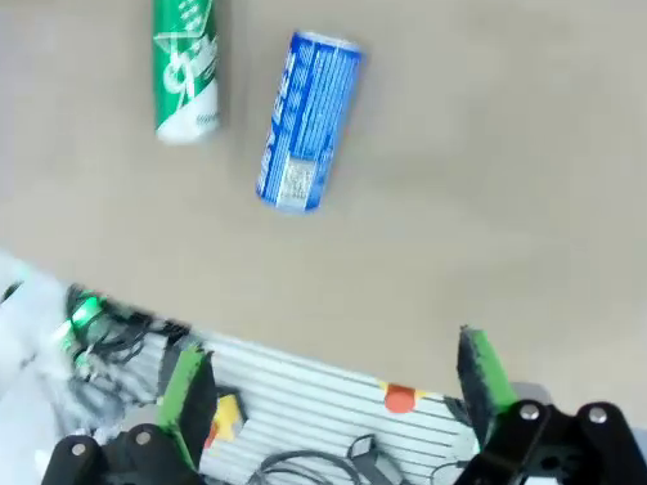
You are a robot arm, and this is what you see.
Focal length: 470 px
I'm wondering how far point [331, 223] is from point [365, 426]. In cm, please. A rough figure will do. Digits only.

40

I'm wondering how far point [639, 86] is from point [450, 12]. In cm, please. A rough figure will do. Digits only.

16

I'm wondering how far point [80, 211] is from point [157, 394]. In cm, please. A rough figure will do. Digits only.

40

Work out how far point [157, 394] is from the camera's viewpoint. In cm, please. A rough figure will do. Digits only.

73

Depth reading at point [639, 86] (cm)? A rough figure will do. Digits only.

29

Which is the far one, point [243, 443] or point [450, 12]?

point [243, 443]

